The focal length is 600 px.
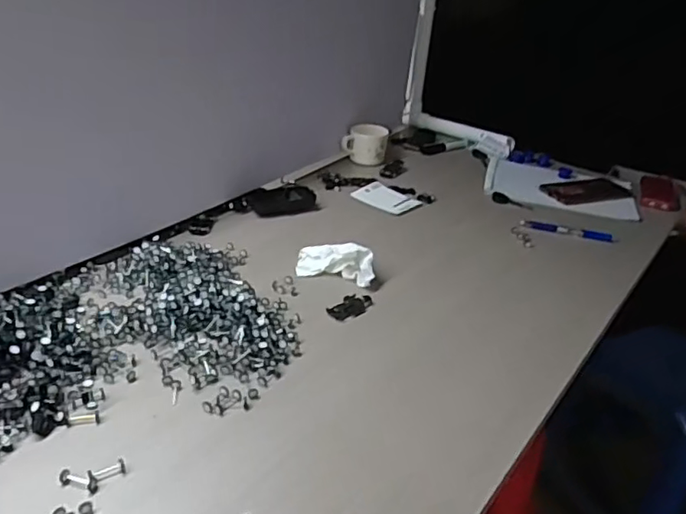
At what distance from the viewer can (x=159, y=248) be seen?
76.9 cm

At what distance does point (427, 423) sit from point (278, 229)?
0.42 metres

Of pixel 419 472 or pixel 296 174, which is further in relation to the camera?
pixel 296 174

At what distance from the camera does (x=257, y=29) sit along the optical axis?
1.36m

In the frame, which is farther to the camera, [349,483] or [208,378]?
[208,378]

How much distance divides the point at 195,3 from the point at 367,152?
21.17 inches

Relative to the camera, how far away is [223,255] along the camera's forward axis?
0.82m

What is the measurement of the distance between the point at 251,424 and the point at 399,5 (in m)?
1.00

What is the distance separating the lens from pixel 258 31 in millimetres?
1358

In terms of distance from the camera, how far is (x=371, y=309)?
0.75 meters

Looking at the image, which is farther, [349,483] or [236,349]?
[236,349]

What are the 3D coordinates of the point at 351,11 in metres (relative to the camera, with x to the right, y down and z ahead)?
(0.017, -0.547, 1.335)

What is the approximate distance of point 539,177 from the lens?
1.16 m

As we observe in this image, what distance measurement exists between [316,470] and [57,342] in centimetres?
30.5

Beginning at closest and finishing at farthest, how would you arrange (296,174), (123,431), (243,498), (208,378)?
(243,498) < (123,431) < (208,378) < (296,174)

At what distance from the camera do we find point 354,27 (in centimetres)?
134.9

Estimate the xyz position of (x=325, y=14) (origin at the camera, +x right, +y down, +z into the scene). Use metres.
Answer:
(-0.041, -0.546, 1.350)

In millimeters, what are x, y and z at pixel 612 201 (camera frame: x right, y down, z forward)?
(473, -98, 1085)

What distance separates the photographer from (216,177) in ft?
4.70

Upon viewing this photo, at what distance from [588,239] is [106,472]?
2.502 feet

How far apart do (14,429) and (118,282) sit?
25.0 centimetres

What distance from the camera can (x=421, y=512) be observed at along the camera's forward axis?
0.51 metres

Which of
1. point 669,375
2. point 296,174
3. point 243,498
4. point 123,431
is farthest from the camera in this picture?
point 669,375
